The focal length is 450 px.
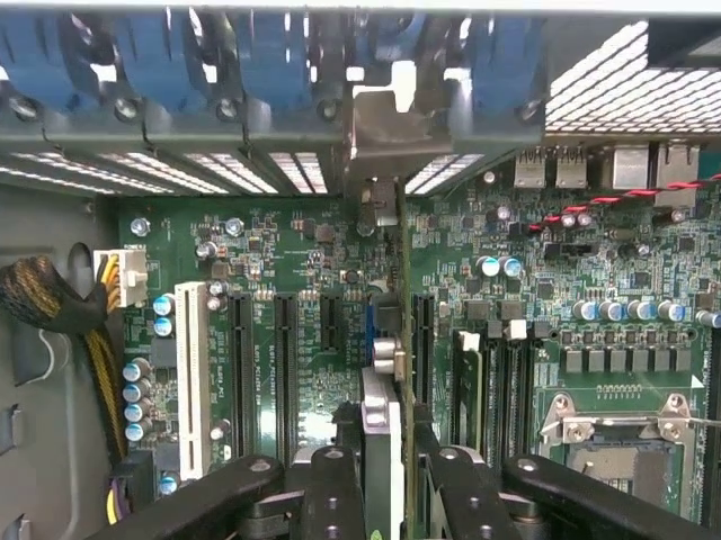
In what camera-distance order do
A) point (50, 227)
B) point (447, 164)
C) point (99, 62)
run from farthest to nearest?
1. point (50, 227)
2. point (447, 164)
3. point (99, 62)

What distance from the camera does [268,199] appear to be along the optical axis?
19.9 cm

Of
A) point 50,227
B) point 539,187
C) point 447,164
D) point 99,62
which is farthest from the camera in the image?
point 539,187

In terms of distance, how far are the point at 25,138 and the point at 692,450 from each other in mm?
284

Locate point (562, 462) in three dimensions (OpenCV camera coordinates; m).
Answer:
(0.097, 0.090, 0.210)

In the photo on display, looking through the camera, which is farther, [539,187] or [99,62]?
[539,187]

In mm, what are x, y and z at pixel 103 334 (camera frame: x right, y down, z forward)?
(-106, 24, 181)

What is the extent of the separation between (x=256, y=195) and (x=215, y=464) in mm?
125

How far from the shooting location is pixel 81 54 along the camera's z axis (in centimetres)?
8.0

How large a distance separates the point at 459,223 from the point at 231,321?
0.112m

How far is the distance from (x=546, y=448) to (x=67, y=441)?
0.683 feet

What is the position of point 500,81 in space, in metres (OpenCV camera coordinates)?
(0.026, -0.036, 0.080)

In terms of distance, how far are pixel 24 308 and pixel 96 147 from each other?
66 mm

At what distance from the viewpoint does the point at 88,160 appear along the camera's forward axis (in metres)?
0.108

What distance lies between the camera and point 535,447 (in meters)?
0.209

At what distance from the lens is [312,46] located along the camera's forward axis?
0.082 meters

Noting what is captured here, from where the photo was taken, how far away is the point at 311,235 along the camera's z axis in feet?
0.657

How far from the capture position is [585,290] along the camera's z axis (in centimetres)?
20.6

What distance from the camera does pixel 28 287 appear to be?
0.430ft

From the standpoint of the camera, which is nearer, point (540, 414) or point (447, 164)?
point (447, 164)

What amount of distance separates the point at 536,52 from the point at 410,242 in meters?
0.129

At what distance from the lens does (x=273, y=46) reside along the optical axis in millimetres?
75

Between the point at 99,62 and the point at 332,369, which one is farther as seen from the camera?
the point at 332,369
